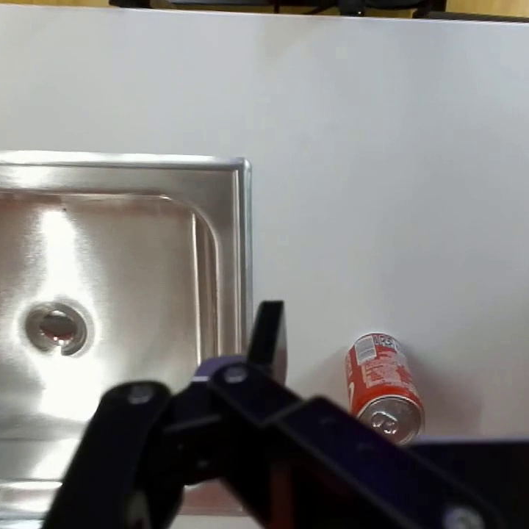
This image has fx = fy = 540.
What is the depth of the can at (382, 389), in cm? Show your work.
True size ≈ 5.5 cm
Edges: (348, 402), (412, 379)
Apparent size = √((412 − 348)² + (402 − 379)²) = 68 px
Distance = focal length × true size ÷ apparent size = 540 × 5.5 ÷ 68 = 43.7 cm
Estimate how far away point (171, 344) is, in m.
0.604
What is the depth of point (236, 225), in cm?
46.6
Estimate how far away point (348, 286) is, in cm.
48.7
